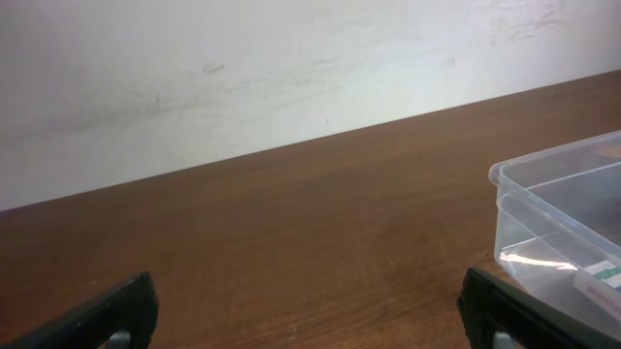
Can you tell how far point (1, 174) is from the camera (m)? Round it. As far as I can tell, point (1, 174) is 0.56 meters from the camera.
Which one is less deep in the scene, point (156, 289) or point (254, 92)? Of point (156, 289) and point (254, 92), the camera is closer to point (156, 289).
Estimate depth: point (507, 269). (in m) Round it. Looking through the camera, point (507, 269) is about 0.29 meters away.
distance from point (507, 269) to point (254, 92) (m)? Round it. The distance of point (507, 269) from point (254, 92) is about 0.47 meters.
